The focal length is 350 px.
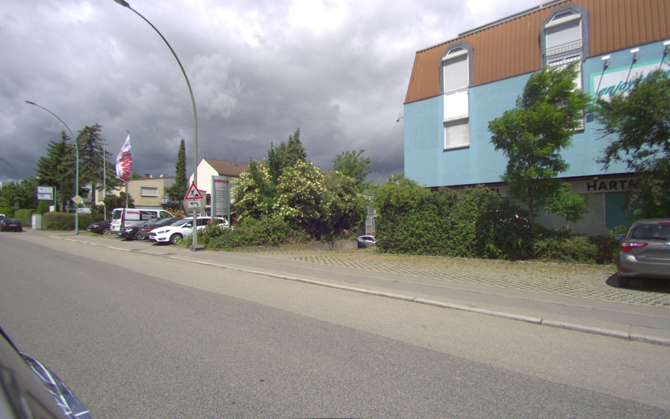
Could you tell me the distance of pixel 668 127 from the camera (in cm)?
1005

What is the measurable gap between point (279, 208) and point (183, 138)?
34.2 meters

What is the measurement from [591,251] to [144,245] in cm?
1967

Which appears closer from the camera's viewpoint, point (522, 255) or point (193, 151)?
point (522, 255)

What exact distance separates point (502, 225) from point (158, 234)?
16035 mm

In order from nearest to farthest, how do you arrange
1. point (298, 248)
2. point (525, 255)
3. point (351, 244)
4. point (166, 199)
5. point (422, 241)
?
point (525, 255) < point (422, 241) < point (298, 248) < point (351, 244) < point (166, 199)

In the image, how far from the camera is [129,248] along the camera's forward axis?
17357 millimetres

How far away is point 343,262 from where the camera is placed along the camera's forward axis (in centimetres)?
1146

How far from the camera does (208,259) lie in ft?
40.7

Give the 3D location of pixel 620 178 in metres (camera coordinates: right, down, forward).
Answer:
(12.57, -1.26, 15.05)

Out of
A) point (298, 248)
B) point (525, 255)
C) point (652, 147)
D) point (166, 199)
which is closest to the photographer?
point (652, 147)

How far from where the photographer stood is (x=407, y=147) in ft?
65.4

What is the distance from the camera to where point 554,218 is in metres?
16.9

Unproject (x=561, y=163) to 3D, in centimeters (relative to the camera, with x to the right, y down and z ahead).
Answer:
(811, -153, 1218)

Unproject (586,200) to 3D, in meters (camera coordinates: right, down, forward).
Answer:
(8.56, -0.24, 11.62)

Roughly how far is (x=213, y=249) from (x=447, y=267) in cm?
962

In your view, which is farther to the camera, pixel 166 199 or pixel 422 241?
pixel 166 199

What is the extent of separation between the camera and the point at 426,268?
32.8ft

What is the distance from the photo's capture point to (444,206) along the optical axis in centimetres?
1517

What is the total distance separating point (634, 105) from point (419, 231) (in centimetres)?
835

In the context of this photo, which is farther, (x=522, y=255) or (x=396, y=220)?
(x=396, y=220)

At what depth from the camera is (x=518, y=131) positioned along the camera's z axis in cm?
1186

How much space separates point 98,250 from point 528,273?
1751cm
